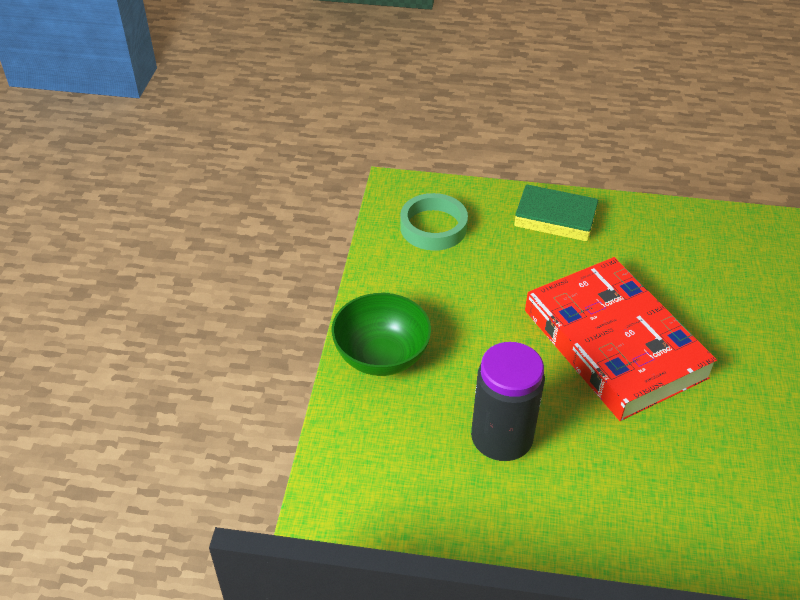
Operator: How far is the bowl @ (381, 333) from where the picture was taken? (Unit: meters) Use a full sentence.
Robot: The camera is separated from the bowl @ (381, 333) by 1.20 meters.
Operator: How far is the book @ (619, 337) from where the picture was taken? (Unit: meters) Use a full sentence.
Robot: The camera is separated from the book @ (619, 337) by 1.16 meters.
Operator: How far is the sponge @ (556, 212) from where the picture was taken? (Unit: meters) Use a full sentence.
Robot: The camera is separated from the sponge @ (556, 212) by 1.34 meters.
Operator: How far is the jar @ (507, 401) from where the picture was taken? (Unit: meters) Use a full sentence.
Robot: The camera is separated from the jar @ (507, 401) by 0.99 meters.
Operator: How far is point (655, 310) from where the picture was taken? (Unit: meters) Use a full sentence.
Robot: The camera is separated from point (655, 310) by 1.19 meters.
Operator: How far is point (633, 341) from where the picture was taken? (Unit: meters) Use a full sentence.
Robot: The camera is separated from point (633, 341) by 1.16 meters.
Operator: Tell me the distance from the camera to point (774, 266). (Unit: meters) Use a full sentence.
Robot: The z-distance from the camera to point (774, 266) is 1.30 meters.
